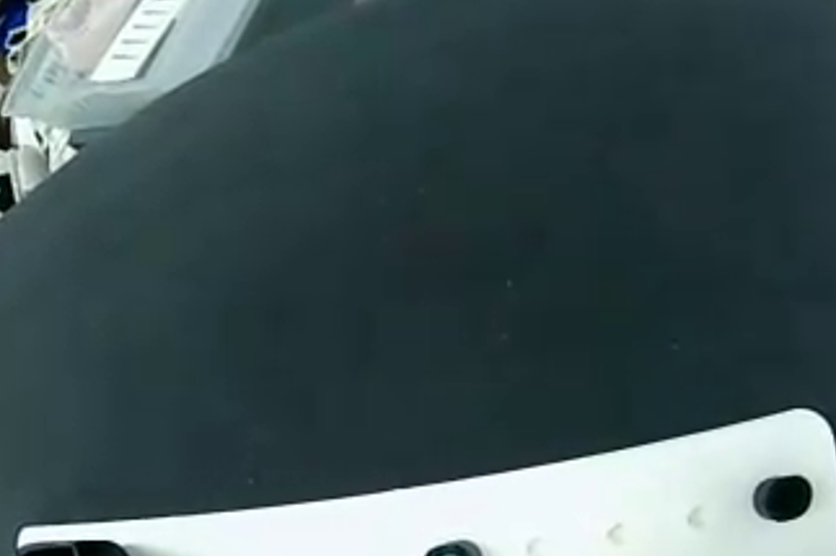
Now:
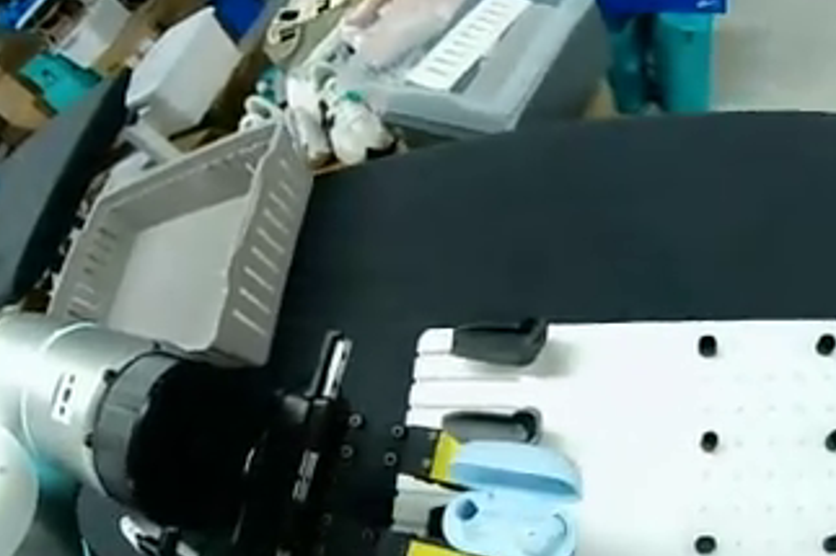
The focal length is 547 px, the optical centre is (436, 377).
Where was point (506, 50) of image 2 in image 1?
[201, 3]
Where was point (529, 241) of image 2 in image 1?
[124, 336]
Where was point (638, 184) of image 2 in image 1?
[296, 160]
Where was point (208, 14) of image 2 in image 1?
out of view
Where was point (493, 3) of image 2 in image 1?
out of view
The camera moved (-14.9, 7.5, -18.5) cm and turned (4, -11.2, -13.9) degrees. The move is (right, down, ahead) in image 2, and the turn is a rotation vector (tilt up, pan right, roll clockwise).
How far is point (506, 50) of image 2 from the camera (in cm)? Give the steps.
Match in image 1: (201, 3)
Lens distortion: too large to triangulate
Depth ≈ 64.9 cm
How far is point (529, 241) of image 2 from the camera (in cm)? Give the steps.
Match in image 1: (124, 336)
Lens distortion: too large to triangulate
Depth ≈ 39.7 cm
